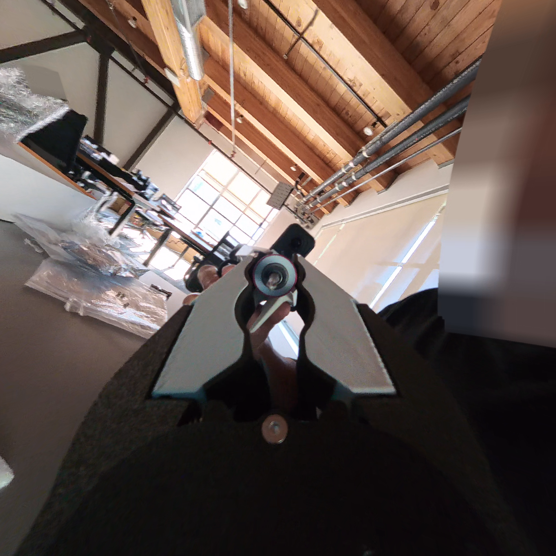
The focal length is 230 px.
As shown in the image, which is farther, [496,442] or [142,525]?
[496,442]

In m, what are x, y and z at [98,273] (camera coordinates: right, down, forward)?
(-0.292, -0.007, 0.379)

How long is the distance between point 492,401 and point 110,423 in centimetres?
30.3

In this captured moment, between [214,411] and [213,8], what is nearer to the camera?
[214,411]

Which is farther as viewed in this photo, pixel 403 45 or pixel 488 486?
pixel 403 45

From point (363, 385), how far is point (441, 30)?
3.23m

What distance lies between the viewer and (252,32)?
3.23m

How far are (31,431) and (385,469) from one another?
20.6cm

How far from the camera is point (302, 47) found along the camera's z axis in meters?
2.97

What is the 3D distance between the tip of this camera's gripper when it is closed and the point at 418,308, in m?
0.31

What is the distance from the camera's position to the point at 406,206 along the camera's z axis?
300.7 centimetres

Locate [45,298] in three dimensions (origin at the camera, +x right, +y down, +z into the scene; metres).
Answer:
(-0.251, 0.022, 0.252)

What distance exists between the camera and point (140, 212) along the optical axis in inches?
155.50

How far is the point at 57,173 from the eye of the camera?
17.57 inches

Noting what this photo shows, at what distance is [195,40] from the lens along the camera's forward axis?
329.2cm

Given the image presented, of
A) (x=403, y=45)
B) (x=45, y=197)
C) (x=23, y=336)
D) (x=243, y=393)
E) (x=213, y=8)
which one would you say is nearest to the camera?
(x=243, y=393)

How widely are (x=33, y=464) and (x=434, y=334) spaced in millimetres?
388

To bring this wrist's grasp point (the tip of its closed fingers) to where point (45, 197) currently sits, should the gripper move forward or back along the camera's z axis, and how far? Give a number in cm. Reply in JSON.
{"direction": "forward", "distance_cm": 20.9}

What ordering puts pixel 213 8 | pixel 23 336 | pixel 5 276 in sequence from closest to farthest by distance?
pixel 23 336
pixel 5 276
pixel 213 8

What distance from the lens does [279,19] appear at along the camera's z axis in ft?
9.35

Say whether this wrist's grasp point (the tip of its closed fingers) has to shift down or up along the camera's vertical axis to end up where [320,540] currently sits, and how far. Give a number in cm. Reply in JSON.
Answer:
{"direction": "down", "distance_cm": 5.7}

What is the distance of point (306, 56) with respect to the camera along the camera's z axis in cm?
305.6

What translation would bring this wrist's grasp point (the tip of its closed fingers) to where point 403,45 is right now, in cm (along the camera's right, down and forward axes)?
(122.8, -226.2, 212.9)

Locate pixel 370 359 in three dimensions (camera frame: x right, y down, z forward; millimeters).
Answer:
(28, 25, 72)

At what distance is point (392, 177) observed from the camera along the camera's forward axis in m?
3.76

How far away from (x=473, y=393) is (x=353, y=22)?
3308 millimetres

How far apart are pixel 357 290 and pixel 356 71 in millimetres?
2378
